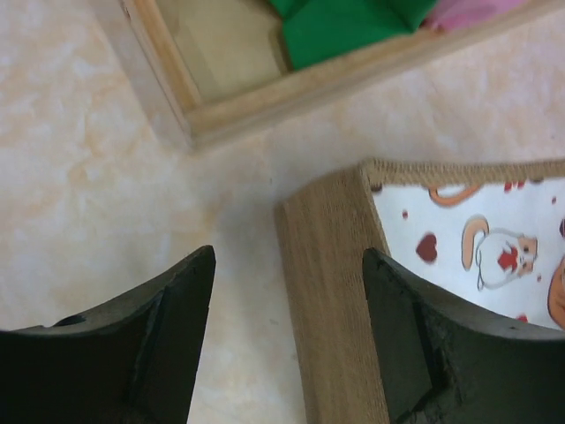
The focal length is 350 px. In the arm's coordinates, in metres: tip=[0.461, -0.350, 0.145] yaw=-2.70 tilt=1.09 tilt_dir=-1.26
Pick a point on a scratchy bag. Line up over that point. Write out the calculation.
Scratchy bag: at (478, 230)
Going straight down, the gripper lands at: (255, 269)
Gap right in the picture: about 0.108 m
Gap up in the picture: about 0.016 m
Picture right, in the arm's axes = (cos(yaw), sin(yaw)) = (cos(-2.70), sin(-2.70)) = (-0.904, -0.427)
Picture up, in the arm's axes = (-sin(yaw), cos(yaw)) = (0.427, -0.904)
Move = gap right * picture right + gap up * picture up = 0.108 * (-0.904, -0.427) + 0.016 * (0.427, -0.904) = (-0.091, -0.061) m
Target = tip + move = (0.461, -0.350) + (-0.091, -0.061) = (0.370, -0.411) m
Distance to move = sqrt((-0.091)^2 + (-0.061)^2) = 0.110 m
Lined up before moving (within 0.02 m)? 0.110 >= 0.02, so no
